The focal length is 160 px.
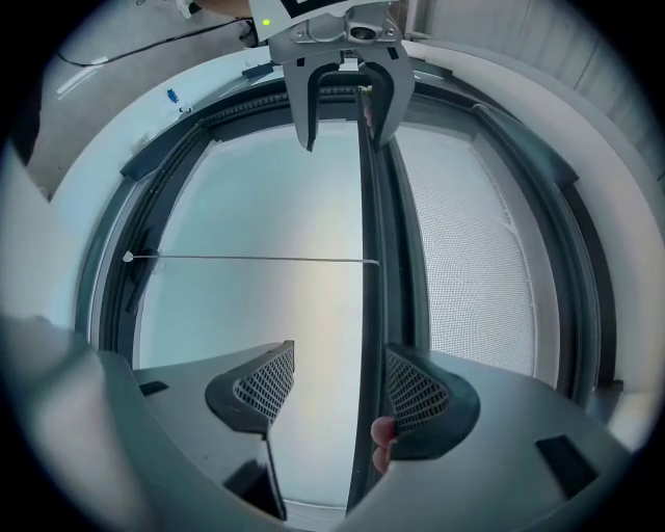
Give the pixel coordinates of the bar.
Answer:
(368,208)

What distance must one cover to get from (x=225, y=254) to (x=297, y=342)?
0.171 m

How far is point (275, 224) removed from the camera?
0.224m

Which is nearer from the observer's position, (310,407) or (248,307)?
(310,407)

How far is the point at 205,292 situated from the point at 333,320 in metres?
0.197

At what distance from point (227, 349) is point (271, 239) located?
16.6 cm

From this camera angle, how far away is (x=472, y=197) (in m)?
0.228

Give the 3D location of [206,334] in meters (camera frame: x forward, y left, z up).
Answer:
(0.178, 0.187, -0.097)

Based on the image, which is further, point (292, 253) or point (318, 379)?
point (292, 253)

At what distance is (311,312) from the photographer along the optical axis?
184 millimetres

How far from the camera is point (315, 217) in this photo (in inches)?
8.78

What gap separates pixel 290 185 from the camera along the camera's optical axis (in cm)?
24.8

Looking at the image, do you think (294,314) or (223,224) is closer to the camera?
(294,314)

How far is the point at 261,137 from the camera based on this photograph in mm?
315

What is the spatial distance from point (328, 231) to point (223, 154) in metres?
0.393

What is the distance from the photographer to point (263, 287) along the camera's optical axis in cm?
19.5

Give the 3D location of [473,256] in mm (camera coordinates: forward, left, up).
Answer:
(195, -209, 17)

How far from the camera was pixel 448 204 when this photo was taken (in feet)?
0.736
